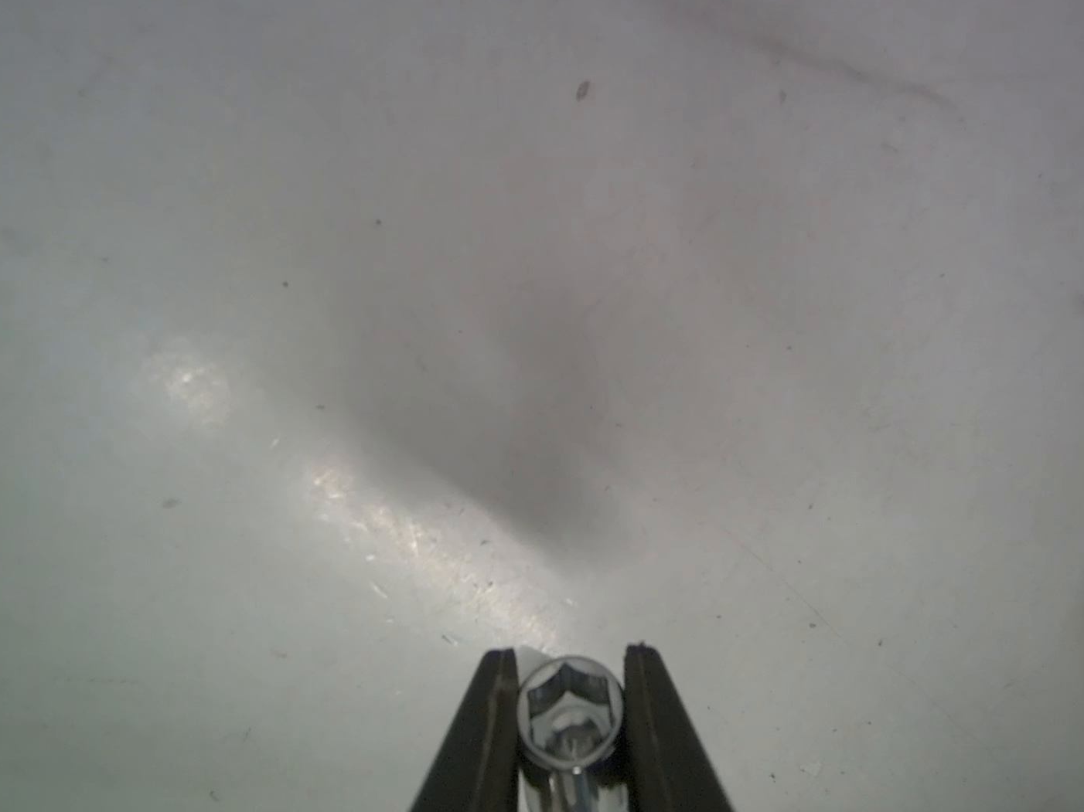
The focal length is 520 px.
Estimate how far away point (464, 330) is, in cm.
10.4
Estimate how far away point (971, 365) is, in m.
0.13
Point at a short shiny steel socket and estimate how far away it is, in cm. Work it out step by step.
Pixel: (552, 748)
Edge pixels: (521, 749), (618, 744)
Apparent span = sqrt((618 - 521)**2 + (749 - 744)**2) = 97 px
Real span ~ 1.5 cm
Distance = focal length * real span / apparent span = 520 * 1.5 / 97 = 8.0 cm
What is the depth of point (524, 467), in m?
0.12
